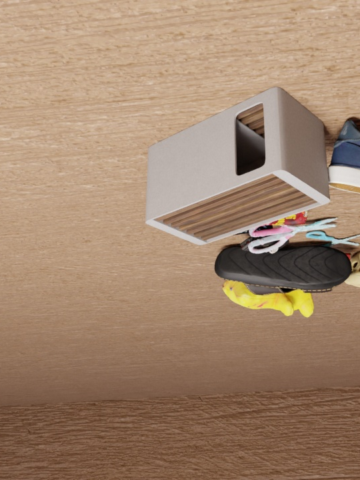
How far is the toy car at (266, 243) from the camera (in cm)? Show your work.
Edges: (241, 245), (287, 242)
Real size across the view ≈ 8.7 cm
Size in pixels = √((287 - 241)² + (245 - 242)²) = 46 px
Focal length ≈ 610 px
Depth = focal length × real size / size in pixels = 610 × 8.7 / 46 = 115.4 cm
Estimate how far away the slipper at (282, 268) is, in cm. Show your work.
Edges: (213, 268), (351, 268)
Real size across the view ≈ 27.0 cm
Size in pixels = 351 - 213 = 138 px
Depth = focal length × real size / size in pixels = 610 × 27.0 / 138 = 119.3 cm
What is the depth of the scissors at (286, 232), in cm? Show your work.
Edges: (252, 237), (336, 225)
Real size across the view ≈ 15.4 cm
Size in pixels = √((336 - 252)² + (237 - 225)²) = 85 px
Depth = focal length × real size / size in pixels = 610 × 15.4 / 85 = 110.5 cm
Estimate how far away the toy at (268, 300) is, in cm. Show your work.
Edges: (224, 293), (313, 305)
Real size across the view ≈ 20.1 cm
Size in pixels = √((313 - 224)² + (305 - 293)²) = 90 px
Depth = focal length × real size / size in pixels = 610 × 20.1 / 90 = 136.2 cm
